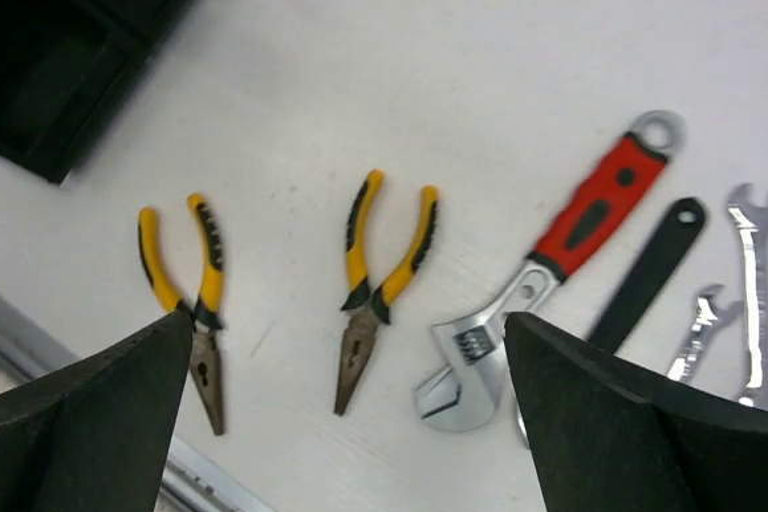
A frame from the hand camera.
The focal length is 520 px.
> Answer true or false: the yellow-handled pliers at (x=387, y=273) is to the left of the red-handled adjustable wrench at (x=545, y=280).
true
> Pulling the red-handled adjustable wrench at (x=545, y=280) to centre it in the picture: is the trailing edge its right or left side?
right
